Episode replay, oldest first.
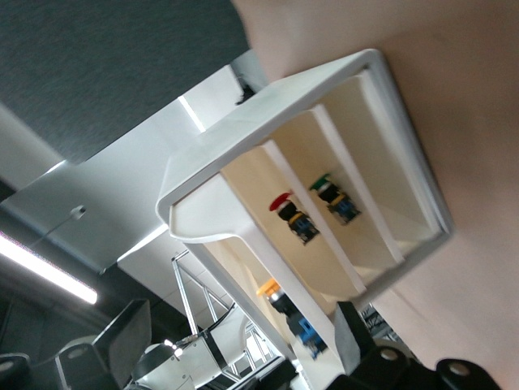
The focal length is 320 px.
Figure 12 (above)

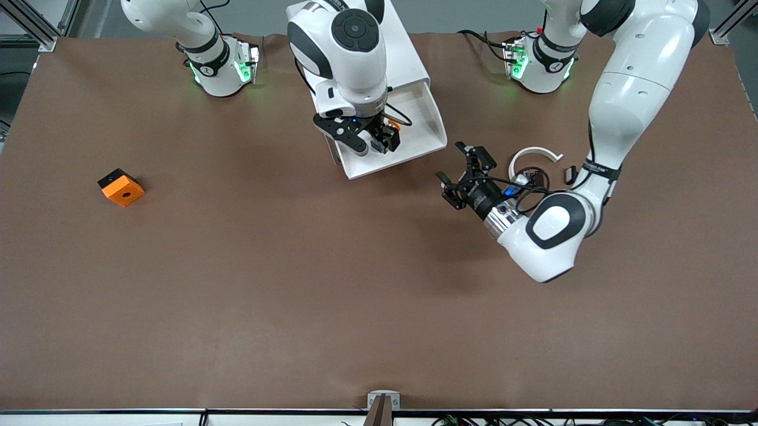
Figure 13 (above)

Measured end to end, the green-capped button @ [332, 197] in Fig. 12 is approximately 0.078 metres.
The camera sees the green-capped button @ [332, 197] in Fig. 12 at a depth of 0.462 metres.
